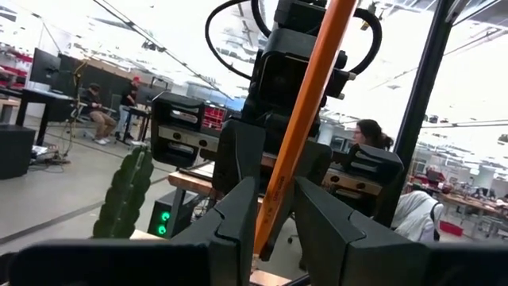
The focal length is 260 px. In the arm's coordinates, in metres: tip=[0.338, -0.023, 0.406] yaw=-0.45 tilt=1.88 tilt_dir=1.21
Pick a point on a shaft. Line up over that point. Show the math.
Shaft: pixel (302, 119)
Spot straight below the gripper: (279, 190)
Error right in the image ≈ 0.000 m
Error up in the image ≈ -0.009 m (as if seen from straight overhead; perspective puts the point's pixel above the landing spot)
Image right, in the arm's axes = (cos(yaw), sin(yaw)) = (cos(-0.45), sin(-0.45)) = (0.900, -0.435)
Image up, in the arm's axes = (-sin(yaw), cos(yaw)) = (0.435, 0.900)
Move = error right * image right + error up * image up = 0.000 * (0.900, -0.435) + (-0.009) * (0.435, 0.900) = (-0.004, -0.008) m
Goal = tip + move = (0.338, -0.023) + (-0.004, -0.008) = (0.334, -0.031) m
Distance to move = sqrt((-0.004)^2 + (-0.008)^2) = 0.009 m
Lined up already (within 0.02 m)? 0.009 < 0.02, so yes
